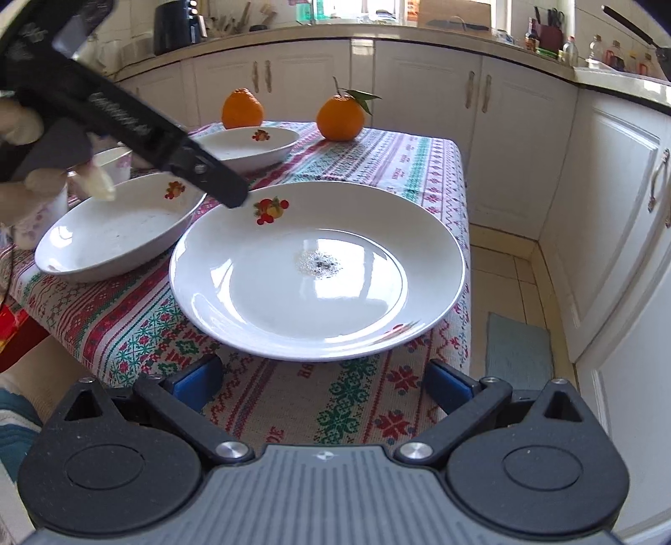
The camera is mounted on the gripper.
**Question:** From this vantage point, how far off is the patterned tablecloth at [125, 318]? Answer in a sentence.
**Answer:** The patterned tablecloth at [125, 318] is at a depth of 18.1 cm.

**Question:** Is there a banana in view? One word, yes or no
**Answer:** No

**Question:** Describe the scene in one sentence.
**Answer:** A black gripper faces white dishes with fruit decorations and two oranges on a cloth-covered table in a kitchen with white cabinets, while a similar black device reaches in from the left.

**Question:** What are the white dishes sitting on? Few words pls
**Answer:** a patterned tablecloth

